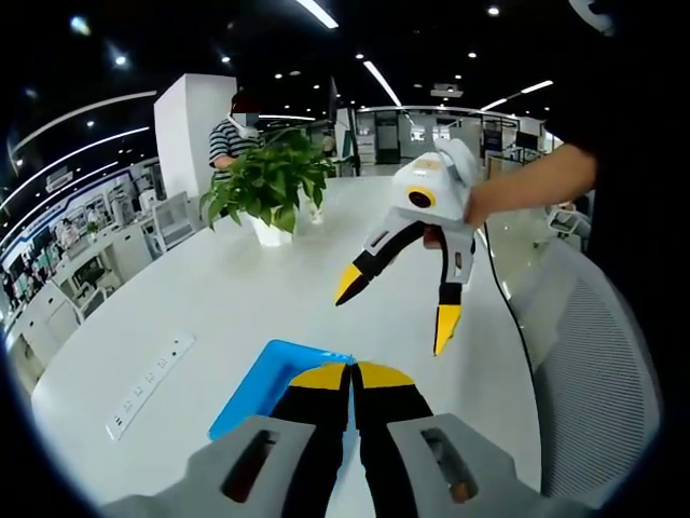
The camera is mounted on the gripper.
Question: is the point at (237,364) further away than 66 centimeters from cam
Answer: No

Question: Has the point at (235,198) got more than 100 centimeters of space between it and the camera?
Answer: No

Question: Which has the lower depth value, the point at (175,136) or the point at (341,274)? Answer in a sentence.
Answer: Of the point at (341,274) and the point at (175,136), the one nearer the lens is the point at (341,274).

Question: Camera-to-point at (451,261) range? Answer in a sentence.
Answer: From where the picture was taken, the point at (451,261) is about 20.9 centimeters away.

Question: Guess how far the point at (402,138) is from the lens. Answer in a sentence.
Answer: The z-distance from the camera to the point at (402,138) is 554.6 centimeters.

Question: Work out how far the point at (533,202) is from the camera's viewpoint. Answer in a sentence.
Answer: The estimated depth of the point at (533,202) from the camera is 20.9 centimeters.

